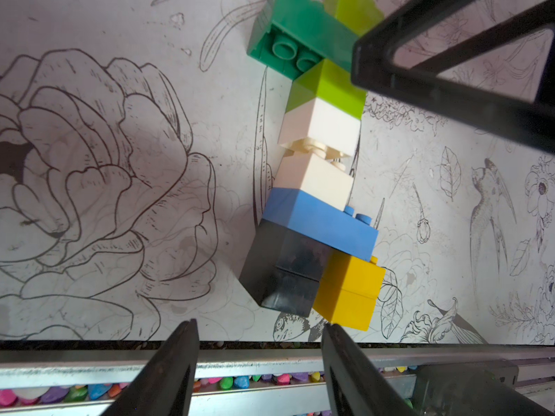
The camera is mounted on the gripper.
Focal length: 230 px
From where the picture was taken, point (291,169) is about 5 inches away.
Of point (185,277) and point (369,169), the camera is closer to point (185,277).
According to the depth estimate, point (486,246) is 11 inches from the camera.
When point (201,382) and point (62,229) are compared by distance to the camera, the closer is point (62,229).
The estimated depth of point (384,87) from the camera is 3 inches.
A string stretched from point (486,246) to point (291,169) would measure 11 inches.
